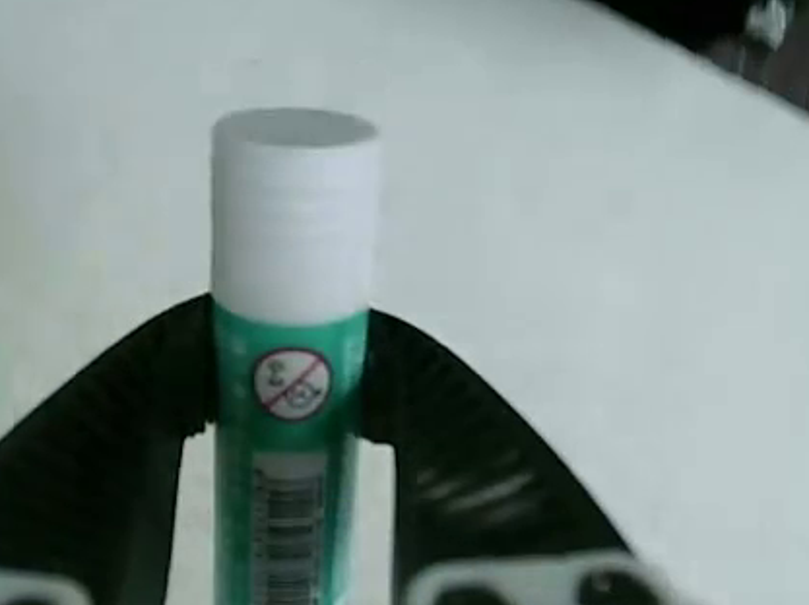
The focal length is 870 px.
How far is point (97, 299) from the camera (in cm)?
34.2
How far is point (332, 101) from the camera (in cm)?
39.7
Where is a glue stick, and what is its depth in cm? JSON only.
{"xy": [295, 173], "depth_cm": 11.5}
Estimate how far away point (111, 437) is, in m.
0.103
